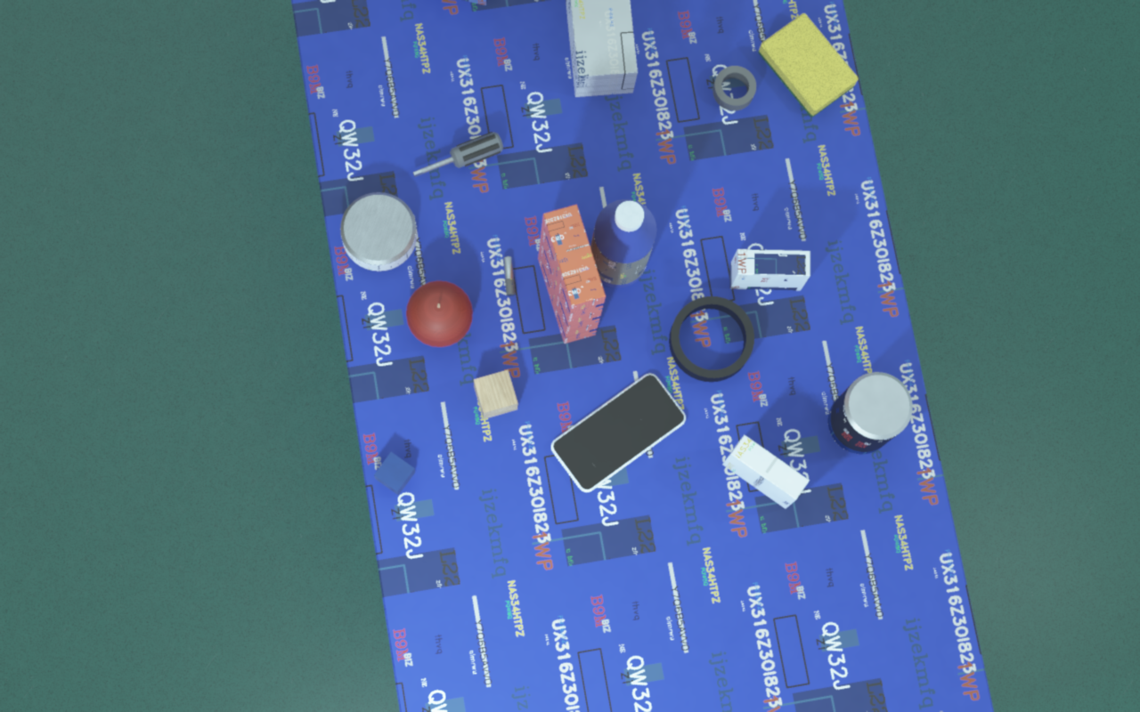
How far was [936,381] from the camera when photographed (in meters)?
3.141

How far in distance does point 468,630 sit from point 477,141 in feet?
1.819

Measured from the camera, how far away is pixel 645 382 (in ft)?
7.188

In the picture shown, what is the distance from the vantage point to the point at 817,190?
2.255 m

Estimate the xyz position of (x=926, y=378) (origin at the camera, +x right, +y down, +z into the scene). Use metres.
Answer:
(0.576, 0.037, 3.141)

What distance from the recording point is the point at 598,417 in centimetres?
218.0

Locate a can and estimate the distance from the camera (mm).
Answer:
[378, 231], 2185 mm

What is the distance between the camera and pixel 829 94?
225.1 centimetres

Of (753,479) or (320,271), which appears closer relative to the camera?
(753,479)

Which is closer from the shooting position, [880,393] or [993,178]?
[880,393]

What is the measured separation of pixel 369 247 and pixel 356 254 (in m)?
0.016

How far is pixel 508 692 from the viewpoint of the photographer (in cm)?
212.1

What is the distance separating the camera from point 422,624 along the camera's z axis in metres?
2.132

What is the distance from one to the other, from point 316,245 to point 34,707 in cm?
84.1

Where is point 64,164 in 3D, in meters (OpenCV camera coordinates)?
(-0.818, -0.311, 3.149)

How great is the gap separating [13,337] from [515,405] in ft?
4.084

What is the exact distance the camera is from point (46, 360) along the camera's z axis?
3.081 m

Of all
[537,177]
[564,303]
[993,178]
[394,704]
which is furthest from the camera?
[993,178]
